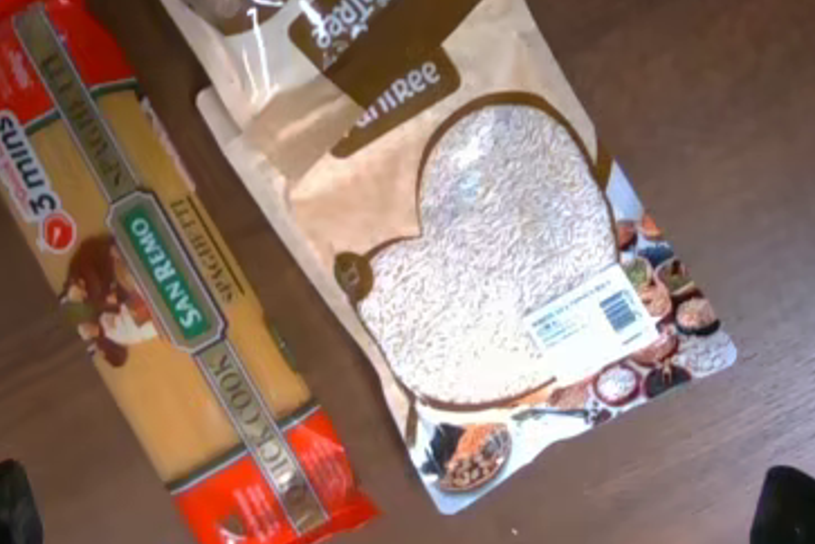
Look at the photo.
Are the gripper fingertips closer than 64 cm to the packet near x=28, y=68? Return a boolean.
true
